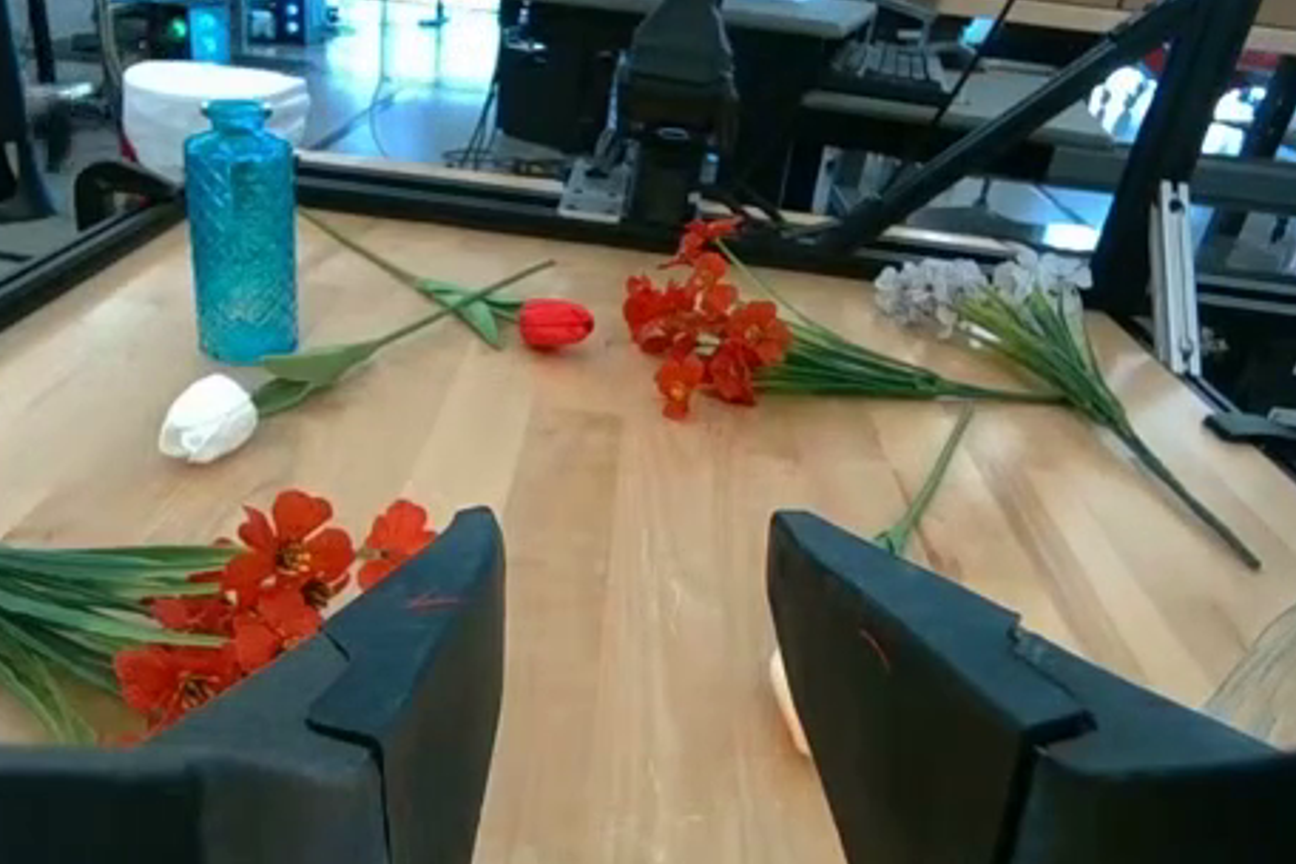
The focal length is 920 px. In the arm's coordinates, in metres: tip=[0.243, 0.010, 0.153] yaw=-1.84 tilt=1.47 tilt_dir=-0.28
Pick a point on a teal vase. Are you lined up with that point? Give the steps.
Teal vase: at (237, 157)
Where the gripper would land, going straight down: below the image
Gap right in the image ≈ -0.170 m
Gap up in the image ≈ 0.386 m
Image right, in the arm's axes = (cos(yaw), sin(yaw)) = (cos(-1.84), sin(-1.84)) = (-0.266, -0.964)
Image up, in the arm's axes = (-sin(yaw), cos(yaw)) = (0.964, -0.266)
Move = gap right * image right + gap up * image up = -0.170 * (-0.266, -0.964) + 0.386 * (0.964, -0.266) = (0.417, 0.061) m
Target = tip + move = (0.243, 0.010) + (0.417, 0.061) = (0.660, 0.071) m
Length of the move = sqrt(0.417^2 + 0.061^2) = 0.421 m
Lined up (within 0.02 m)? 0.421 >= 0.02, so no
